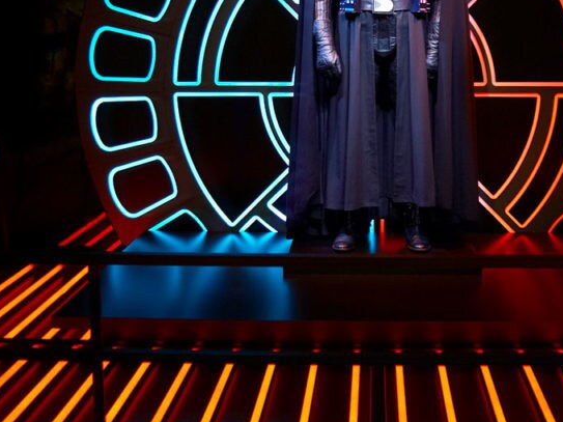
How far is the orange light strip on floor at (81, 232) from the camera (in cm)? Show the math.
Edges: (60, 246), (104, 213)
Physical size: about 35.8 cm
Apparent size = sqrt((104 - 60)^2 + (246 - 213)^2) = 55 px
Focal length: about 660 px
Depth = focal length * physical size / apparent size = 660 * 35.8 / 55 = 429.6 cm
